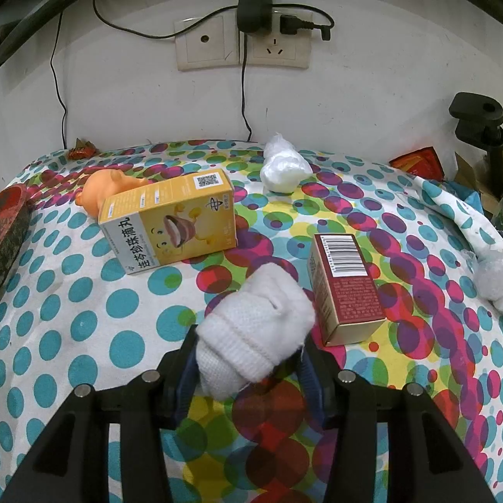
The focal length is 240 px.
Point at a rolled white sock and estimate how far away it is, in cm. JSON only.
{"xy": [257, 325], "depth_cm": 8.5}
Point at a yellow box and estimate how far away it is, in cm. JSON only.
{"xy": [168, 229], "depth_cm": 14.0}
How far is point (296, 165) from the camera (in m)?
0.177
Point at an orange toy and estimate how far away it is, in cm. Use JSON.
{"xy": [105, 188], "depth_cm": 16.3}
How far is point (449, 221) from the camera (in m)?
0.197
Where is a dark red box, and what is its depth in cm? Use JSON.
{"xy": [345, 288], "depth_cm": 11.2}
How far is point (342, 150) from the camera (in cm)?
28.0
